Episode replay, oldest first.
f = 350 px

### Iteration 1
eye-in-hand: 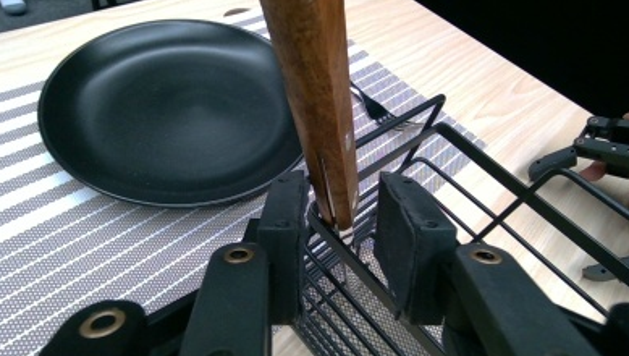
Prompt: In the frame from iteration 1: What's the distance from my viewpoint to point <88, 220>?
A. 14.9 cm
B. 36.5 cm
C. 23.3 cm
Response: C


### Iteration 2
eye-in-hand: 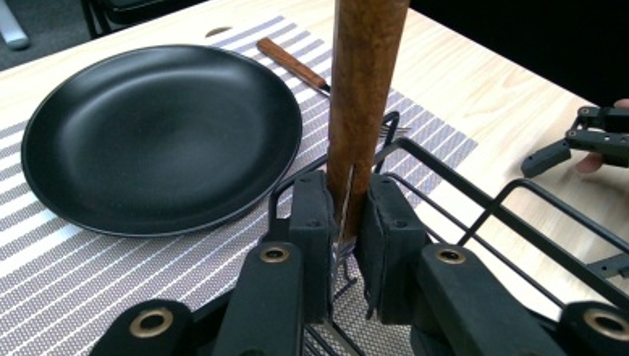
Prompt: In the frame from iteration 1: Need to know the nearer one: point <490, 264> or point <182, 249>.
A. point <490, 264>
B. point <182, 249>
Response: A

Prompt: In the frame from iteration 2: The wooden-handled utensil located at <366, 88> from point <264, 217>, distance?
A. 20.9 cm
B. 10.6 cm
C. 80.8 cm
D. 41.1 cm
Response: A


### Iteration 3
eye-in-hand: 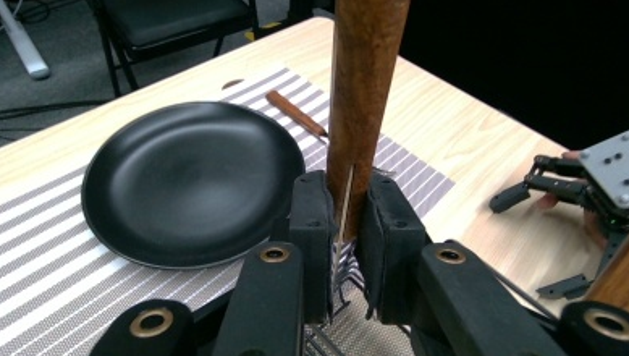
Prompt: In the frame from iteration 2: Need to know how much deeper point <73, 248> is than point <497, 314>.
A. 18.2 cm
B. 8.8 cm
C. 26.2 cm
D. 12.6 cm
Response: A

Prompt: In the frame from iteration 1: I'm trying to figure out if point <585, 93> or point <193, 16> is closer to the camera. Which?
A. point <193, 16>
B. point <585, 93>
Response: A

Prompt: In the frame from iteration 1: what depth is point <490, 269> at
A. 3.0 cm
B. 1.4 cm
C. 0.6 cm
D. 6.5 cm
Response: D

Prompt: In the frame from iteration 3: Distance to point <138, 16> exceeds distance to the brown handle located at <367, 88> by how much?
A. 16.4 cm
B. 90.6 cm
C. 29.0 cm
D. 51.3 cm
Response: B

